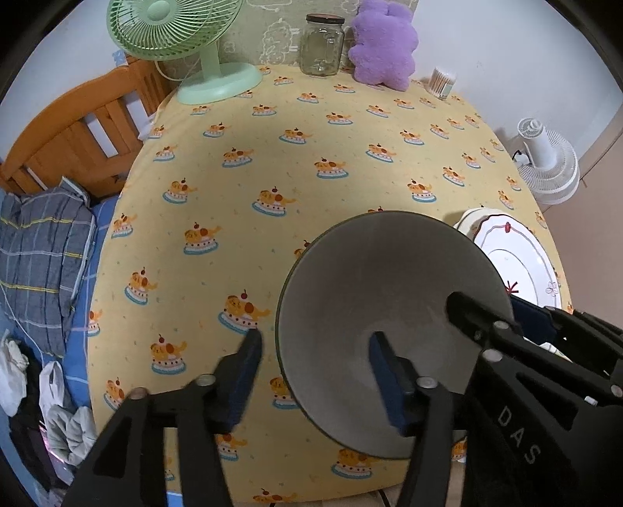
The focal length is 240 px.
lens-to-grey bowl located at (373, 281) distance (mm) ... 138
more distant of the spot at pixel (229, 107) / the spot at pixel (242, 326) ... spot at pixel (229, 107)
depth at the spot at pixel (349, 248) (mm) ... 128
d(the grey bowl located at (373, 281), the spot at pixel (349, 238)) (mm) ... 31
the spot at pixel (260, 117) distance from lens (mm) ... 293
